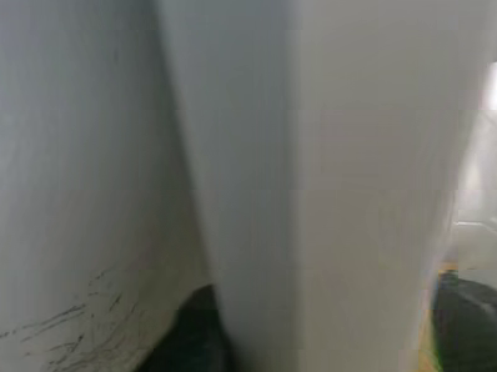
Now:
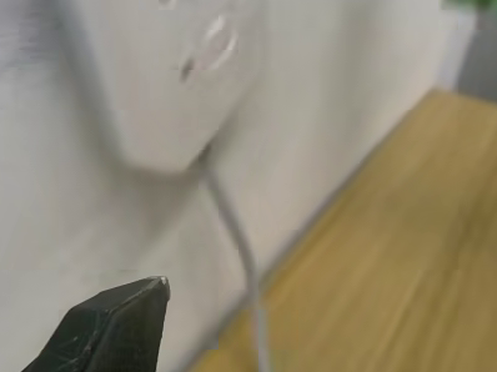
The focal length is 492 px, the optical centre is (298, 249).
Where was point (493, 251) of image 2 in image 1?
out of view
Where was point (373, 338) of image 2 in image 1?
out of view
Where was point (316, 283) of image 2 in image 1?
out of view
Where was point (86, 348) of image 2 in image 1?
on the gripper
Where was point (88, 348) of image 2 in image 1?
on the gripper
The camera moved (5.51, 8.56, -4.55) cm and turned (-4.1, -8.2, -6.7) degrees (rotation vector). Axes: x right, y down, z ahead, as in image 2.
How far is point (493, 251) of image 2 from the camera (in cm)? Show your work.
In image 1: out of view, so can't triangulate
Depth by eye ≈ 41.7 cm
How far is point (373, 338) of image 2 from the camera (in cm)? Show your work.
In image 1: out of view, so can't triangulate
Depth by eye ≈ 34.7 cm
